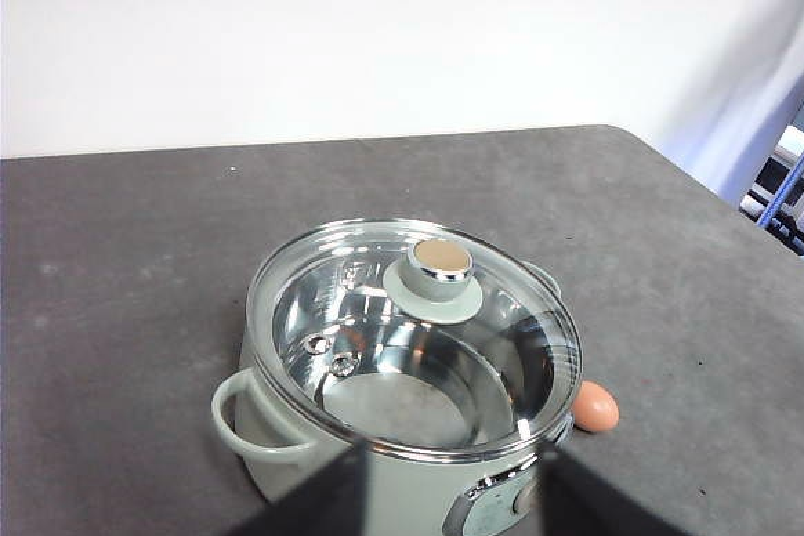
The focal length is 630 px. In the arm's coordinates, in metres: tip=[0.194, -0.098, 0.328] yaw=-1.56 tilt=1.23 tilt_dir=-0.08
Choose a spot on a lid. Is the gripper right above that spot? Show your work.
Lid: pixel (416, 341)
Spot straight below the gripper: below the image
Gap right in the image: about 0.027 m
Gap up in the image: about 0.327 m
Image right, in the arm's axes = (cos(yaw), sin(yaw)) = (cos(-1.56), sin(-1.56)) = (0.011, -1.000)
Image up, in the arm's axes = (-sin(yaw), cos(yaw)) = (1.000, 0.011)
Move = gap right * image right + gap up * image up = 0.027 * (0.011, -1.000) + 0.327 * (1.000, 0.011) = (0.327, -0.023) m
Goal = tip + move = (0.194, -0.098) + (0.327, -0.023) = (0.521, -0.121) m
Distance to move = sqrt(0.327^2 + (-0.023)^2) = 0.328 m
Lined up (within 0.02 m)? 0.328 >= 0.02, so no
